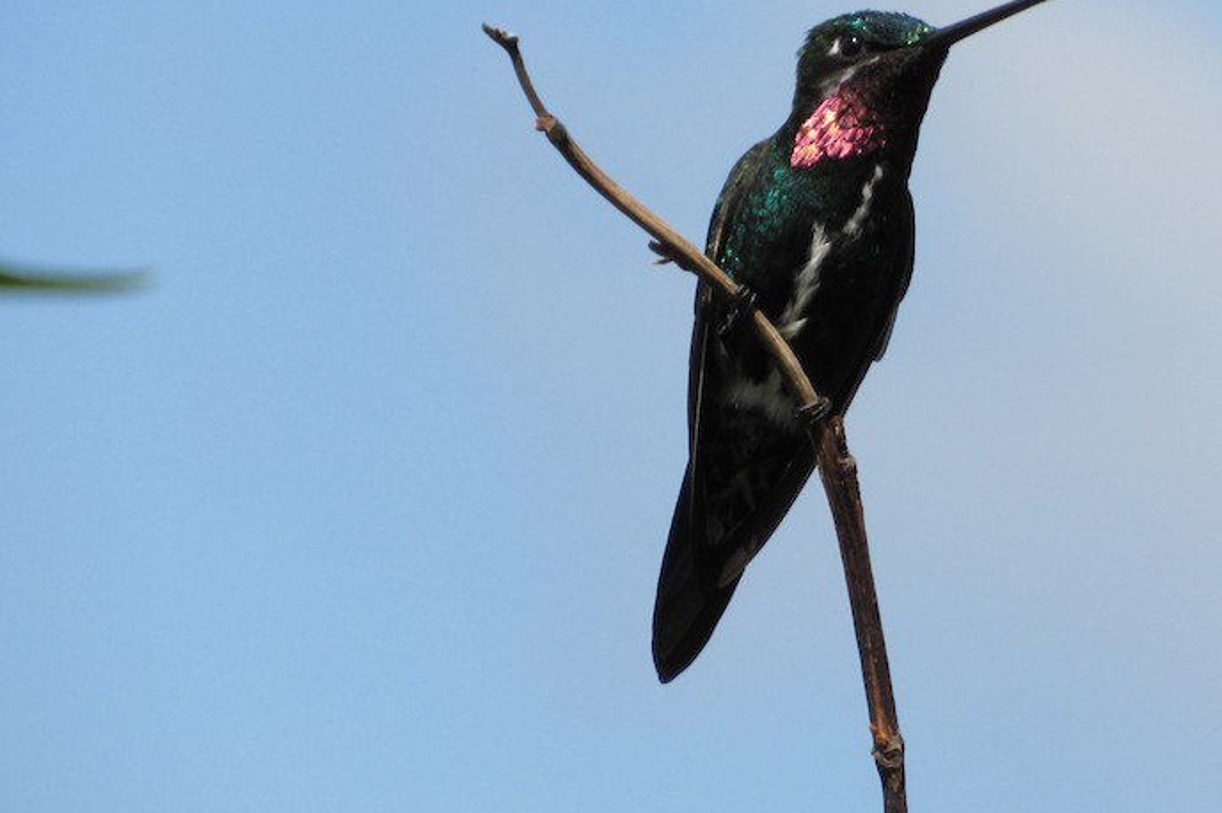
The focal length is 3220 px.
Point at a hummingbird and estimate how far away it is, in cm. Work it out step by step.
Position in the image: (807, 284)
Endpoints: (659, 675), (903, 16)
Size in pixels = sqrt((903 - 659)^2 + (675 - 16)^2) = 703 px
True size ≈ 9.2 cm
Distance from the camera = focal length * true size / size in pixels = 3220 * 9.2 / 703 = 42.1 cm
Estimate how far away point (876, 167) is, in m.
0.42
